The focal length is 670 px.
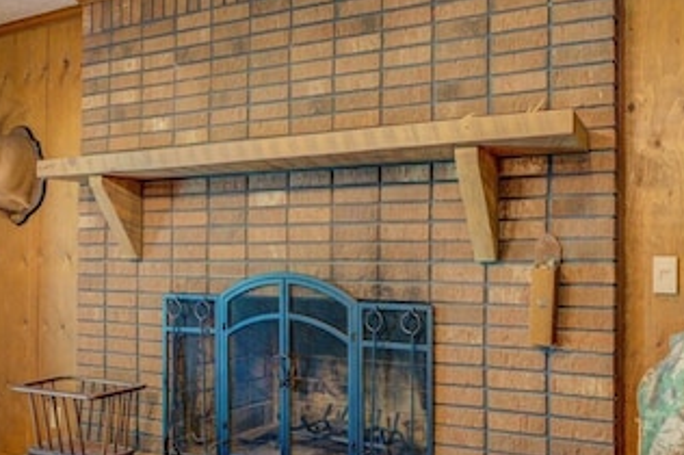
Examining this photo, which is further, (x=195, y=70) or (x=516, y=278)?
(x=195, y=70)

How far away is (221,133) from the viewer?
280 cm

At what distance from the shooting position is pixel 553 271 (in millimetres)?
2020

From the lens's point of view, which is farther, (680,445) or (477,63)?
(477,63)

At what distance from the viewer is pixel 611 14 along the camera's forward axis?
6.77 ft

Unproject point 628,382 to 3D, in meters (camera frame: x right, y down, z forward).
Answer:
(0.90, 0.49, 2.00)

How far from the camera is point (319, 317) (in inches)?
98.8

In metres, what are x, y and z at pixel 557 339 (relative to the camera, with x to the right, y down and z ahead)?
(0.68, 0.35, 2.03)

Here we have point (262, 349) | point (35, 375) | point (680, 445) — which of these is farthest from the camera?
point (35, 375)

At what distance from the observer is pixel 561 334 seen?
2.03m

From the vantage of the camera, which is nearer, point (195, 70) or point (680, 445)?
point (680, 445)

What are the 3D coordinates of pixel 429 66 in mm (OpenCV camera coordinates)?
(309, -545, 2355)

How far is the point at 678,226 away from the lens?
1983 millimetres

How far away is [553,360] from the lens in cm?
204

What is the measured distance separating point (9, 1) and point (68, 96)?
0.47 metres

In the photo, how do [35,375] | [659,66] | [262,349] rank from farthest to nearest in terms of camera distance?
[35,375], [262,349], [659,66]

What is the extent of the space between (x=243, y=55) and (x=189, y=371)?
1309 mm

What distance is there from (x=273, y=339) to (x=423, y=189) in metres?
0.83

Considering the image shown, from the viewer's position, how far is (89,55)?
322cm

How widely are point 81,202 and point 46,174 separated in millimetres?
414

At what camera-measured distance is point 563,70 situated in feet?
6.95

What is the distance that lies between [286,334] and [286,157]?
69 centimetres

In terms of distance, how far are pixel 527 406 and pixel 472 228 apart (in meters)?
0.60
